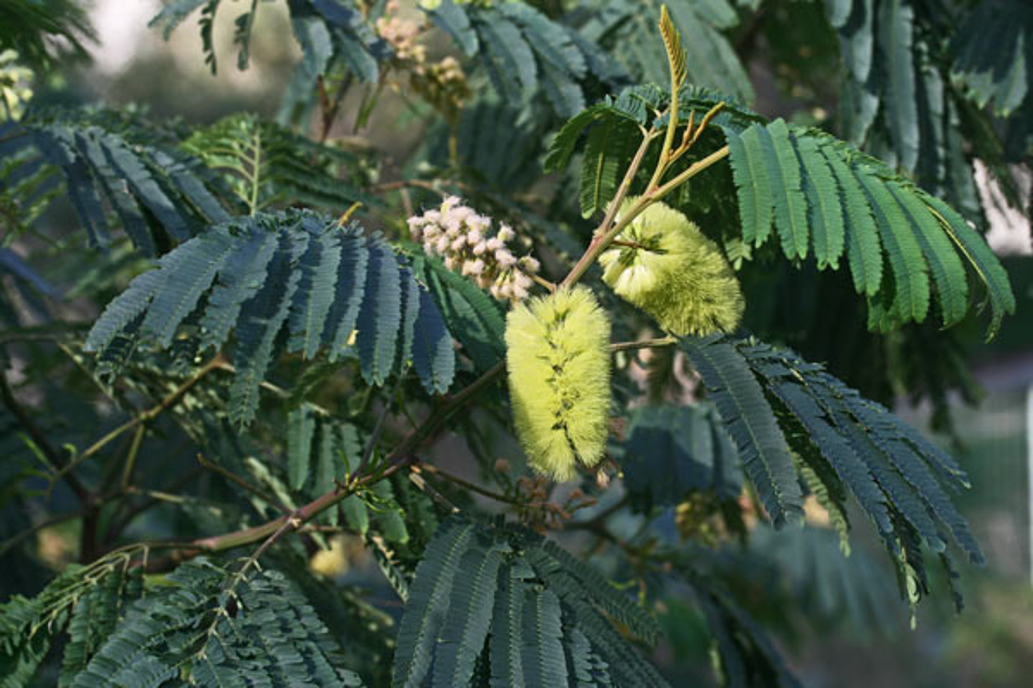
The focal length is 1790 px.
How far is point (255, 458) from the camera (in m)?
0.691
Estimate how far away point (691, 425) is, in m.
0.767
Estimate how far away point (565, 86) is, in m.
0.703
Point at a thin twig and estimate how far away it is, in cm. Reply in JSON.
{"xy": [145, 415], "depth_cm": 69.3}
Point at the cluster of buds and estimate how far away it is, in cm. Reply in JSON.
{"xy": [476, 250], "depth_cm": 55.1}
